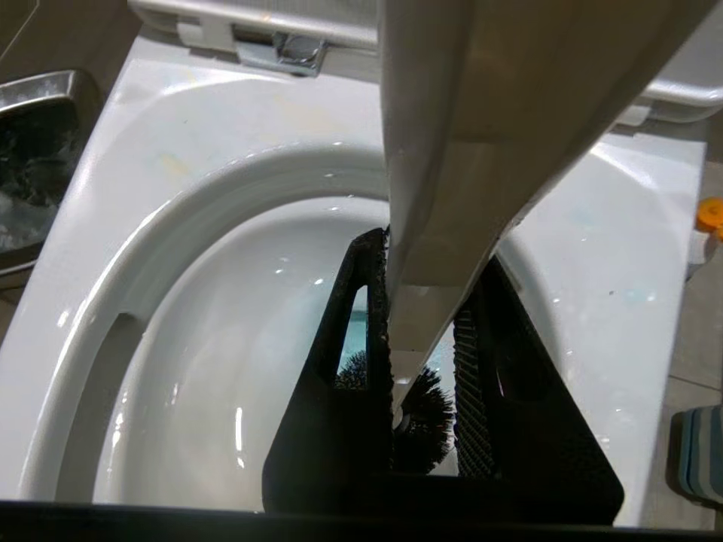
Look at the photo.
In this picture, how far from the camera is pixel <606, 171>, in millimeters?
From where the picture was taken, pixel <606, 171> is about 298 millimetres away.
Pixel <126, 494> — depth, in millimeters?
In this image, the depth of pixel <126, 494> is roughly 321 millimetres.
How far is pixel <101, 38> away from pixel <88, 342>, in millimeters?
The straight-line distance between pixel <101, 38> and pixel <88, 342> is 577 millimetres.
